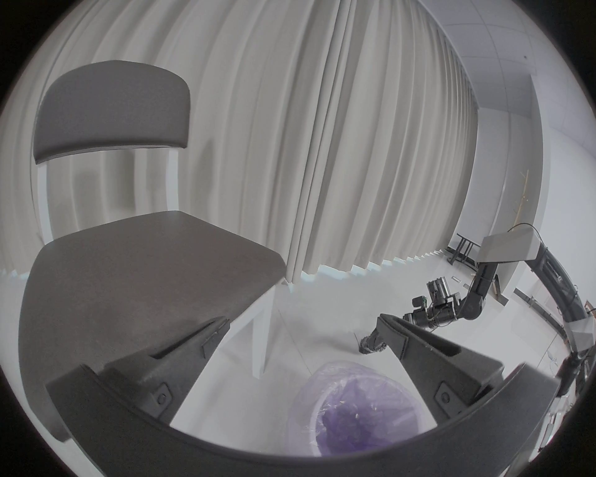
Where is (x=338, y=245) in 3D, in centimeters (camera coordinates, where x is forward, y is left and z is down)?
(100.8, -25.5, 3.6)

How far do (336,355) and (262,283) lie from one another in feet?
1.734

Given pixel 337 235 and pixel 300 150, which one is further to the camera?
pixel 337 235

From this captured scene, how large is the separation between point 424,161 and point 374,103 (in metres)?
0.671

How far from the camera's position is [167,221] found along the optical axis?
0.914ft

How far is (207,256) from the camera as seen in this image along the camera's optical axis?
0.199 meters

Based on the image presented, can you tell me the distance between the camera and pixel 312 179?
0.651 m

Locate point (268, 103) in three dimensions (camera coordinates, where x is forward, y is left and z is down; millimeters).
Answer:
(494, 113, -526)

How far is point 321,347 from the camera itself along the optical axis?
544 millimetres

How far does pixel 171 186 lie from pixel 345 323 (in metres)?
0.835

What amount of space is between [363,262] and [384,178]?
59.7 centimetres

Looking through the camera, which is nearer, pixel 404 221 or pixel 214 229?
pixel 214 229

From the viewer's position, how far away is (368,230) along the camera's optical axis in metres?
1.027

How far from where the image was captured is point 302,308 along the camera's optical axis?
0.723 meters

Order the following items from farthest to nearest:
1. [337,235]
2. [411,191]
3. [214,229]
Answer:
[411,191] → [337,235] → [214,229]

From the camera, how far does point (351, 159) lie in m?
0.761

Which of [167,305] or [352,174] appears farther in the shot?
[352,174]

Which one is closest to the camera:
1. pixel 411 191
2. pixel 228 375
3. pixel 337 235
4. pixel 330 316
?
pixel 228 375

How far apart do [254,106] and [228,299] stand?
718 mm

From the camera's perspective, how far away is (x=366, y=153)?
2.564 feet

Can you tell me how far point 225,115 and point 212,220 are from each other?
388 mm

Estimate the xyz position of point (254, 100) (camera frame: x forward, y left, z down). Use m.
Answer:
(0.509, 0.177, -0.568)

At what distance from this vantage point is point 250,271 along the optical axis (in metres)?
0.194
